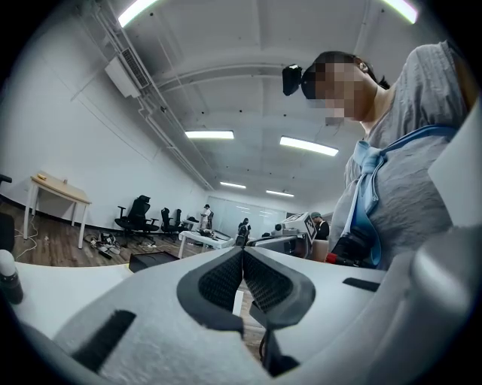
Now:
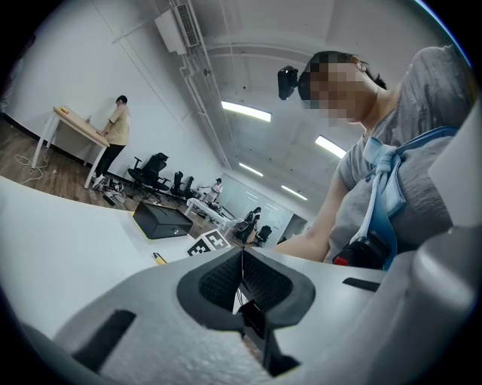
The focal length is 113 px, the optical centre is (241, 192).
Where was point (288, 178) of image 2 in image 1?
[269, 182]
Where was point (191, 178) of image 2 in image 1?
[178, 210]
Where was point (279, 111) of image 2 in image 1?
[239, 126]
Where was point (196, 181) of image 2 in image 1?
[184, 212]
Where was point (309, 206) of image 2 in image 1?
[299, 201]
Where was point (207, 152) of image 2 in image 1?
[186, 181]
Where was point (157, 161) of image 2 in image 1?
[140, 204]
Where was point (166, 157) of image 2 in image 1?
[148, 198]
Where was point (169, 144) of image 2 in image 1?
[148, 185]
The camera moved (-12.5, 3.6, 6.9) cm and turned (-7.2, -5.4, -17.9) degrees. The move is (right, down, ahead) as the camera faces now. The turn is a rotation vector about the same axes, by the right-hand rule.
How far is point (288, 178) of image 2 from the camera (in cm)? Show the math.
Match in image 1: (269, 182)
Lens distortion: small
Corrected for the turn = (269, 182) rotated by (7.2, 5.4, 17.9) degrees = (285, 178)
Disparity in x = 285 - 288 = -3 px, too small to triangulate
Depth ≈ 538.2 cm
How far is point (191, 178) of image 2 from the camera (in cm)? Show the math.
Match in image 1: (178, 210)
Lens distortion: too large to triangulate
Depth ≈ 434.2 cm
